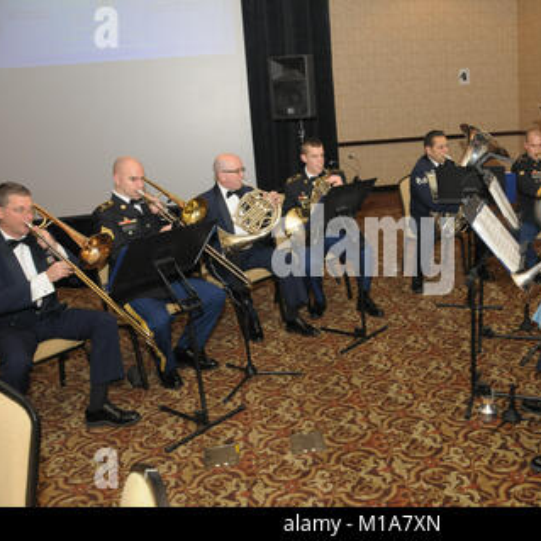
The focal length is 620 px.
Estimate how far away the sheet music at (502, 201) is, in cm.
352.2
